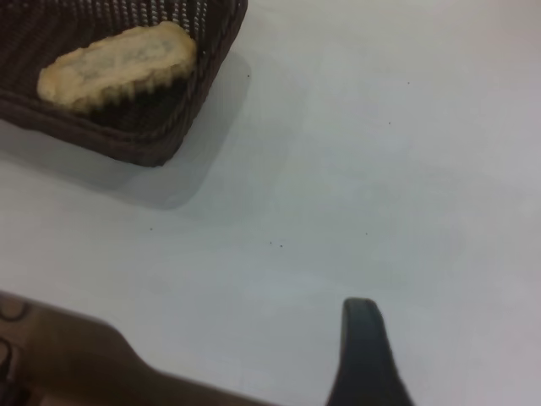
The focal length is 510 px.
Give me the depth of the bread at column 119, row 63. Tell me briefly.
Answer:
Depth: 45.6 cm.
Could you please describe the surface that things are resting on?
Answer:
Things are resting on a smooth, pale whitish surface with a few small dark specks.
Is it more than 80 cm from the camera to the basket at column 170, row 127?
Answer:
no
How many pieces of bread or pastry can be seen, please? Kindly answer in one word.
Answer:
One
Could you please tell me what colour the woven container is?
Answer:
The woven container is dark brown.
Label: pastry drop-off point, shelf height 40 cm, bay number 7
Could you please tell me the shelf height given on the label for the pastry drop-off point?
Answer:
The shelf height given on the label is 40 cm.
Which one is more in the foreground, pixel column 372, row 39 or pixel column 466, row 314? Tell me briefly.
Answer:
Pixel column 466, row 314.
